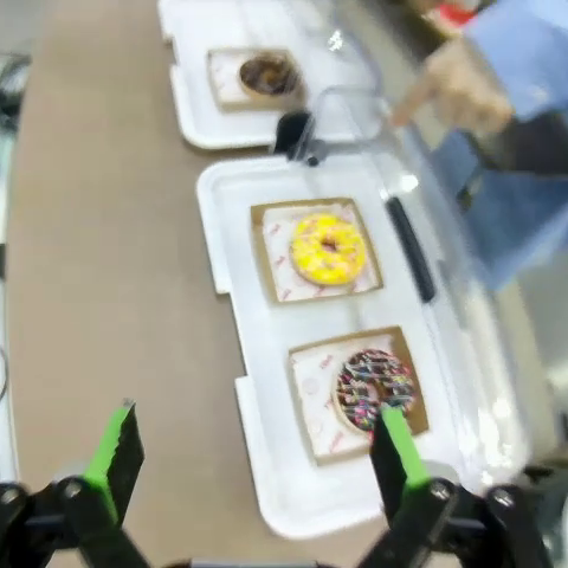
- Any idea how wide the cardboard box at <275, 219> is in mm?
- 145 mm
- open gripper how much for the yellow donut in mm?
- 92 mm
